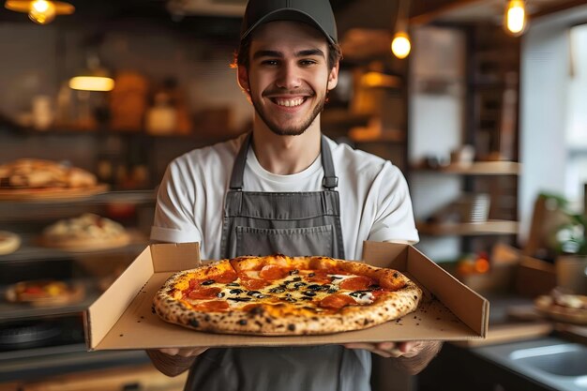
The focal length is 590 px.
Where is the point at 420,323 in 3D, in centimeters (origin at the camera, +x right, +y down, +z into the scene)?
(33, 33, 152)

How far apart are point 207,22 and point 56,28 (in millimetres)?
1376

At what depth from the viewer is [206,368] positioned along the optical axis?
1.96 metres

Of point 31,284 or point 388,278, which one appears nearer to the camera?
point 388,278

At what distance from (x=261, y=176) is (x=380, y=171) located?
451 millimetres

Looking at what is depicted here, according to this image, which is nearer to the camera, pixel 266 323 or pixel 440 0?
pixel 266 323

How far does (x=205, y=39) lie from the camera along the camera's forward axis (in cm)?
578

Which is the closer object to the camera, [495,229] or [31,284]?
[31,284]

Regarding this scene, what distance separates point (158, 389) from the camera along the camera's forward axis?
4.07m

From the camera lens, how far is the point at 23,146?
5.15 meters

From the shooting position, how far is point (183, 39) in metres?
5.76

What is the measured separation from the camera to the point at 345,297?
1.74 metres

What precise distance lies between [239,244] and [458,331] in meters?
0.96

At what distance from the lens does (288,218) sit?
215 cm

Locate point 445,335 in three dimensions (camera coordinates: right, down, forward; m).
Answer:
(0.36, 0.33, 1.40)

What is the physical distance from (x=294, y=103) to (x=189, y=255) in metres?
0.63

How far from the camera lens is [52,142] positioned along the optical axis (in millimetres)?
5297

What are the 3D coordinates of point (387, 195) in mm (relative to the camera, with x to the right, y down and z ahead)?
(354, 0, 2207)

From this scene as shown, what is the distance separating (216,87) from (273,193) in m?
4.03

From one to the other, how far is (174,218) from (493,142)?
188 inches

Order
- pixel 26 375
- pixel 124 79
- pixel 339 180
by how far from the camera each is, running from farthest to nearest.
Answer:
pixel 124 79 → pixel 26 375 → pixel 339 180

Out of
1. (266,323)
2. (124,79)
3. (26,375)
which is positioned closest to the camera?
(266,323)

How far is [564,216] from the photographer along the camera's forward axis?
454cm
